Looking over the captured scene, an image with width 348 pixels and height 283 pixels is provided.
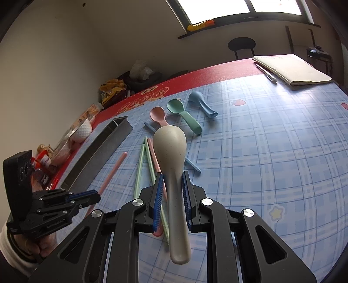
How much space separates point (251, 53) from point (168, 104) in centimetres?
107.1

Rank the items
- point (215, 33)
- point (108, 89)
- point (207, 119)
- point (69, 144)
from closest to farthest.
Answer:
point (207, 119)
point (69, 144)
point (215, 33)
point (108, 89)

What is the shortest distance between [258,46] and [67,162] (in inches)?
62.59

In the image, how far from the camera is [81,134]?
0.556 meters

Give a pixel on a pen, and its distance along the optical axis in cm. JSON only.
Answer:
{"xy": [266, 73], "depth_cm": 24.9}

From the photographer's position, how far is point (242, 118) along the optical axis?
0.652 ft

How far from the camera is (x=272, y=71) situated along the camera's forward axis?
0.791 ft

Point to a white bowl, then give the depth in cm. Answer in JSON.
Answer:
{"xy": [81, 131], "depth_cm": 55.1}

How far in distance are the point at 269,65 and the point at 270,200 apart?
36.3 centimetres

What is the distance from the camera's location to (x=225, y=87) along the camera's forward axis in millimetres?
298

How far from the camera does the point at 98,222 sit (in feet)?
0.187

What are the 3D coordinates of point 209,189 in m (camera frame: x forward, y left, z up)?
(0.147, -0.044, -0.053)

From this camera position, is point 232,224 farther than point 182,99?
No

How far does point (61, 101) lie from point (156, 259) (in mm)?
1165

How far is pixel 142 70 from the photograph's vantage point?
1065 millimetres

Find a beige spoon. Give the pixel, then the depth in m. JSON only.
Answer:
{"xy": [170, 148], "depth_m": 0.127}

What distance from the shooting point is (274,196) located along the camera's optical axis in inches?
3.93

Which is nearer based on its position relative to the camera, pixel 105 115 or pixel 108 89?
pixel 105 115

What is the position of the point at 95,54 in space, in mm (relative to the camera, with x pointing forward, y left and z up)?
(983, 787, 934)

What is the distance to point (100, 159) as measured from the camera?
294mm

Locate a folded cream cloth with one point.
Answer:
(291, 69)
